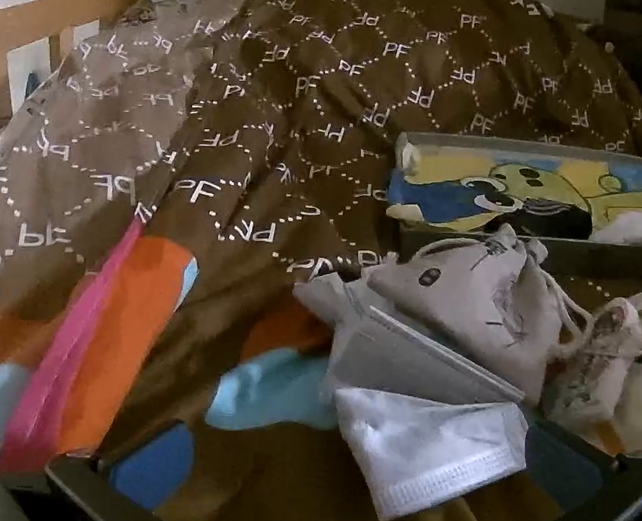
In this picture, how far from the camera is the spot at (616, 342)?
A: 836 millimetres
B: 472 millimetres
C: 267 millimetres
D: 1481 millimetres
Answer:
C: 267 millimetres
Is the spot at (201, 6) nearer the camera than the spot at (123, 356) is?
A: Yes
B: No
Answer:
B: No
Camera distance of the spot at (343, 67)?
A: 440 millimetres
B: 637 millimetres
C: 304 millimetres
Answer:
B: 637 millimetres
